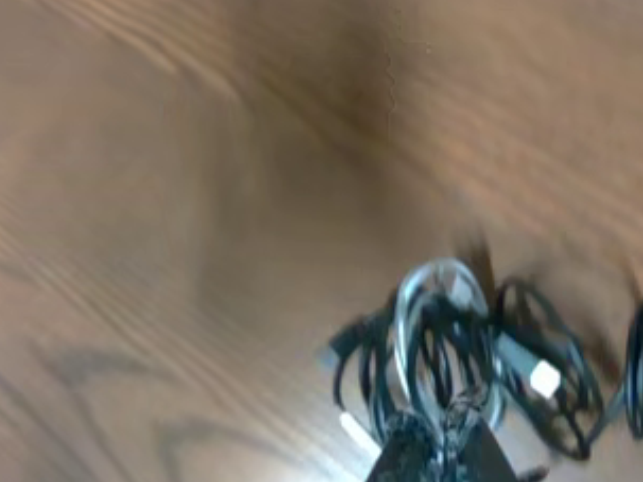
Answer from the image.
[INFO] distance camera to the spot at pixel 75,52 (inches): 22
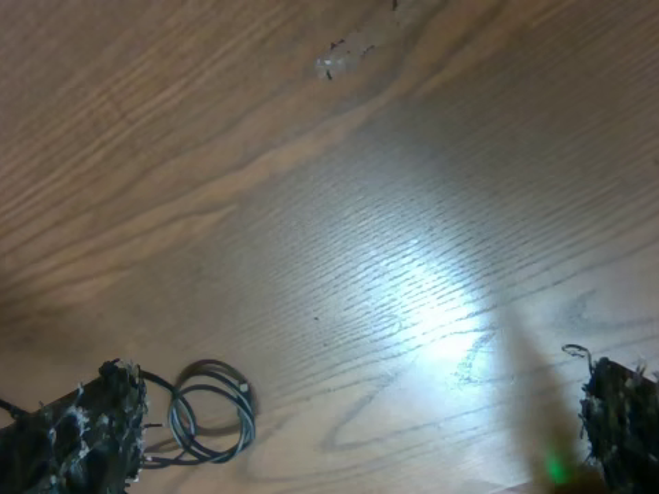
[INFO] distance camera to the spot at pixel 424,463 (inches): 16
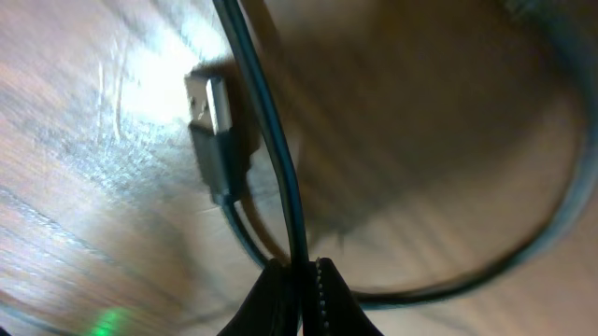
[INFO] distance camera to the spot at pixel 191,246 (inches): 4
